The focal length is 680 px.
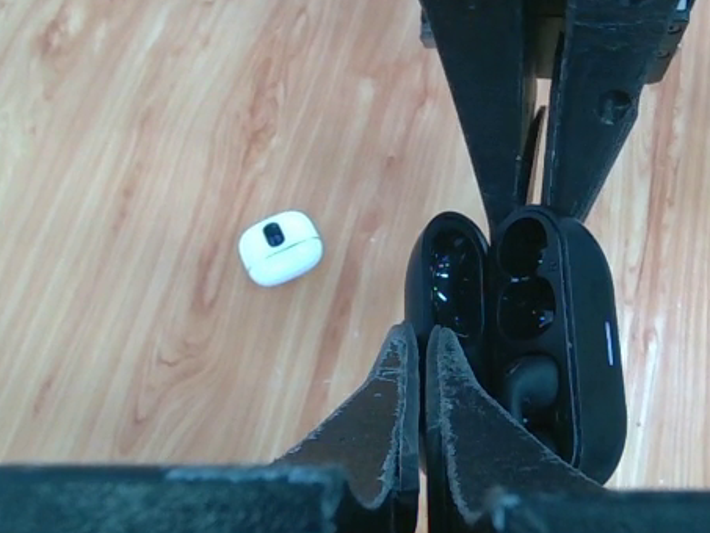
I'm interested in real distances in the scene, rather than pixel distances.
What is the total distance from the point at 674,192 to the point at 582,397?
0.392 metres

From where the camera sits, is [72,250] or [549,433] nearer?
[549,433]

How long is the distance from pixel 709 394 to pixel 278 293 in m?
0.297

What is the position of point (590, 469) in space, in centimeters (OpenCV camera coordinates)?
(4.8, 4.2, 13.4)

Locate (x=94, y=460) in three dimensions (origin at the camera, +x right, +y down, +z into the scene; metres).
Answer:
(-0.164, 0.124, 0.452)

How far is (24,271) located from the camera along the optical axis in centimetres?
50.2

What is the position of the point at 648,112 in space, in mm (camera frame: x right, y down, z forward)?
(225, -119, 498)

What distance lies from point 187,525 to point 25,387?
491 mm

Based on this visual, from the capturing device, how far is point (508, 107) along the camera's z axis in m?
0.158

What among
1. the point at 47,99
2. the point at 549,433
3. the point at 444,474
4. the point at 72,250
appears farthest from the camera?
the point at 47,99

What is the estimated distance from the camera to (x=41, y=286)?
0.498m

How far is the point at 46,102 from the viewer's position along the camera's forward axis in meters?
0.550

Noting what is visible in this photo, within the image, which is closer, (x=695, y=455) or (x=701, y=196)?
(x=695, y=455)

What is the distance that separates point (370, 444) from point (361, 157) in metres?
0.435

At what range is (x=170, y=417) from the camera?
0.457 m

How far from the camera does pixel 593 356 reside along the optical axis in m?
0.143

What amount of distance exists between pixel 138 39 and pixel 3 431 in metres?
0.310

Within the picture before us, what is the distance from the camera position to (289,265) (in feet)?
1.522

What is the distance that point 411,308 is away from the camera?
154mm

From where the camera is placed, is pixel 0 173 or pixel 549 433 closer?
pixel 549 433

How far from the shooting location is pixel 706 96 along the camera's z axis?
498 millimetres

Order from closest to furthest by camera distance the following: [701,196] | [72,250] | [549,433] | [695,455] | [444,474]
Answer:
[444,474]
[549,433]
[695,455]
[701,196]
[72,250]

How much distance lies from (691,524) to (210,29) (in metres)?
0.582
